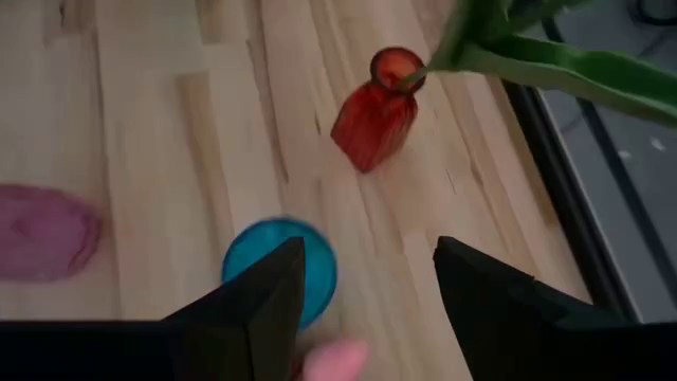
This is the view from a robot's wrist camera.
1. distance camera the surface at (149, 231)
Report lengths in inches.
Roughly 11.0 in
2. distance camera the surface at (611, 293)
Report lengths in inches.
Roughly 11.7 in
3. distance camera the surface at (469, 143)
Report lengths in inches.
Roughly 13.3 in
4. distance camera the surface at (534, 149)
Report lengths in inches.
Roughly 13.4 in
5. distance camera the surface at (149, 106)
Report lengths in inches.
Roughly 12.2 in
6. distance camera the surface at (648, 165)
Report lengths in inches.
Roughly 53.1 in
